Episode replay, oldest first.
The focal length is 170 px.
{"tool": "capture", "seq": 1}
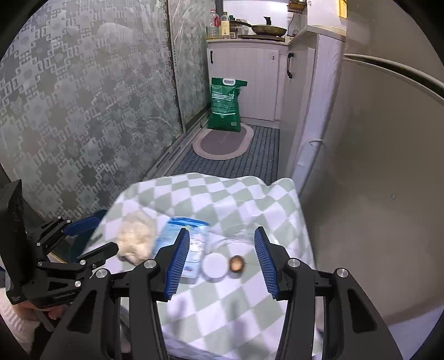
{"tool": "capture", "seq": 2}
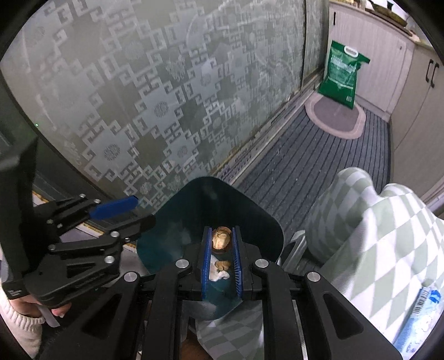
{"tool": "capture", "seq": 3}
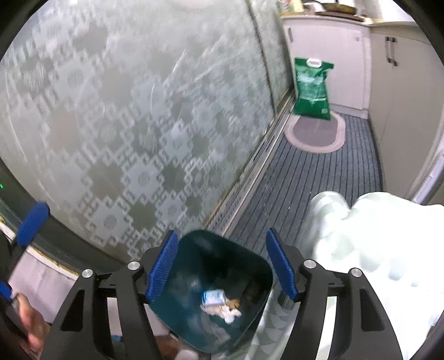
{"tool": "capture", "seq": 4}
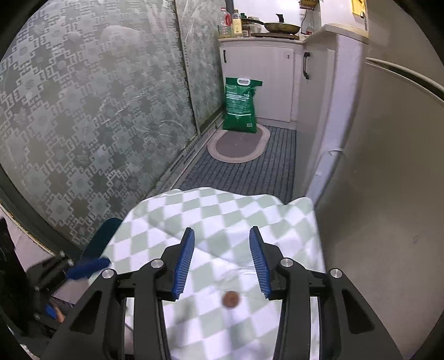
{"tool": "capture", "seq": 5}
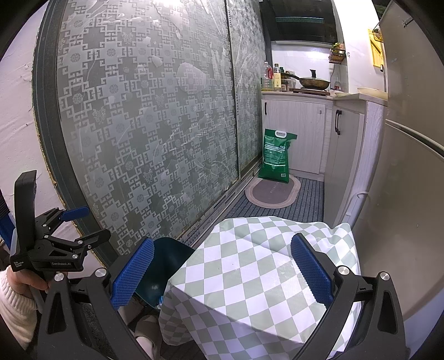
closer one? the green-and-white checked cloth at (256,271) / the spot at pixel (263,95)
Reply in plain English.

That's the green-and-white checked cloth at (256,271).

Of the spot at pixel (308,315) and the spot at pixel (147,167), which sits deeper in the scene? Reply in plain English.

The spot at pixel (147,167) lies farther out.

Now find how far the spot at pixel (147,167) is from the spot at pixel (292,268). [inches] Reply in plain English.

About 20in apart.

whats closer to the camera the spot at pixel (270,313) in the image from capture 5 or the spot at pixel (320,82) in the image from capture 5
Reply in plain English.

the spot at pixel (270,313) in the image from capture 5

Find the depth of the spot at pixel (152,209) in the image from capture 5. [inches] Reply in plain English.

Depth: 23in.

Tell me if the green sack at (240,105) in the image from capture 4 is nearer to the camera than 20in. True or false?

false

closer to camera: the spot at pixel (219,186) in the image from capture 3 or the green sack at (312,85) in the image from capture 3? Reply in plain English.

The spot at pixel (219,186) in the image from capture 3 sits closer.

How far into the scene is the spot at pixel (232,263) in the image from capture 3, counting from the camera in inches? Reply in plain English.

The camera is 19in from the spot at pixel (232,263) in the image from capture 3.

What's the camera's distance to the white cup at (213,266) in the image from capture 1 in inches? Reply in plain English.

Close to 7in.

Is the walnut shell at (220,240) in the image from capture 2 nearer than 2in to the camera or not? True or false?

false

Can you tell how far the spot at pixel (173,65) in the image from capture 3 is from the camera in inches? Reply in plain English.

The depth is 11in.

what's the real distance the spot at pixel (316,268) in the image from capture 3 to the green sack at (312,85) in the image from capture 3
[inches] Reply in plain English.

I get 46in.

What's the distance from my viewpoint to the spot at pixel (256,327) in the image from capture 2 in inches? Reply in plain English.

Estimated at 5in.

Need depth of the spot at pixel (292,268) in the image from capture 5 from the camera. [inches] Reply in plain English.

It's roughly 9in from the lens.

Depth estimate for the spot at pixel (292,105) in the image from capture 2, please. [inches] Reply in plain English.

I'd say 27in.

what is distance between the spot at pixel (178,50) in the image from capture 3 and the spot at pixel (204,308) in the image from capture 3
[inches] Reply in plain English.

They're about 29in apart.

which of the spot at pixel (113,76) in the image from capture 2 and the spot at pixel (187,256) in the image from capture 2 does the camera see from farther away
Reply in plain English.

The spot at pixel (113,76) in the image from capture 2, by depth.

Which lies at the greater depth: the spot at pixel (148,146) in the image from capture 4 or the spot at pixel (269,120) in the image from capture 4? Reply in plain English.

I think the spot at pixel (269,120) in the image from capture 4.

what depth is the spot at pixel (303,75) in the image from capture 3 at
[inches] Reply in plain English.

Somewhere near 33in.

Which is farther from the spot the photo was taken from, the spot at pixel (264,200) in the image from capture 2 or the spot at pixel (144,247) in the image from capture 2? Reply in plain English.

I think the spot at pixel (264,200) in the image from capture 2.

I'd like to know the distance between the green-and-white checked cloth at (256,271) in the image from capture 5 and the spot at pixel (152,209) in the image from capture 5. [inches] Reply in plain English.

Best guess: 18in.

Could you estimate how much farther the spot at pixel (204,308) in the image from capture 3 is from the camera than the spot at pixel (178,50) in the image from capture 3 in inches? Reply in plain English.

7in more distance.

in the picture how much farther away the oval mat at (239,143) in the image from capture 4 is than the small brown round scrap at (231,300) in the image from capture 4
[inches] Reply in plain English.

By about 38in.

